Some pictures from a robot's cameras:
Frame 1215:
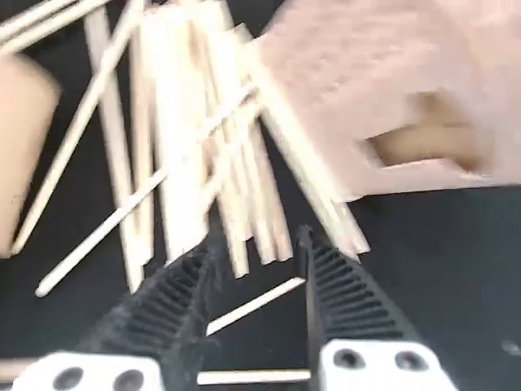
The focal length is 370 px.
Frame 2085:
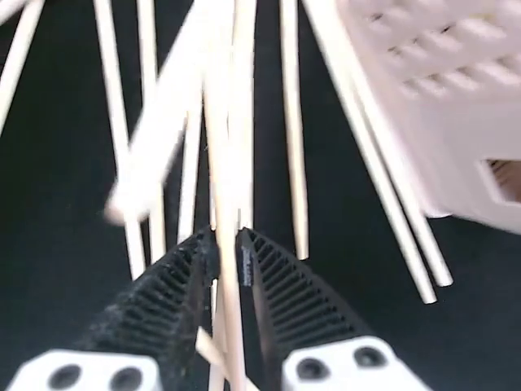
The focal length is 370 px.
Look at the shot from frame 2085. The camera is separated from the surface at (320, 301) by 9.7 cm.
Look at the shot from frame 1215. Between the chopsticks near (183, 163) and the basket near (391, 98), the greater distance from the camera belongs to the chopsticks.
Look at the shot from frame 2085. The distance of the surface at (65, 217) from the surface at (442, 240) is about 20.6 cm.
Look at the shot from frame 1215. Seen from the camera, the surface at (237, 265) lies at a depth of 26.1 cm.
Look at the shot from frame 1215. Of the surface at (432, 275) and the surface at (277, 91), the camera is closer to the surface at (277, 91).
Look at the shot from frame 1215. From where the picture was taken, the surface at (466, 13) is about 13.9 cm away.
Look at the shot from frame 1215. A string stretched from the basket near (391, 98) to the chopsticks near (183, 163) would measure 13.6 cm.
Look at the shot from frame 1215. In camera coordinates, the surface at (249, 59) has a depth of 27.0 cm.
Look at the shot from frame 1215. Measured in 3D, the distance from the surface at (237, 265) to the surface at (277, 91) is 13.1 cm.
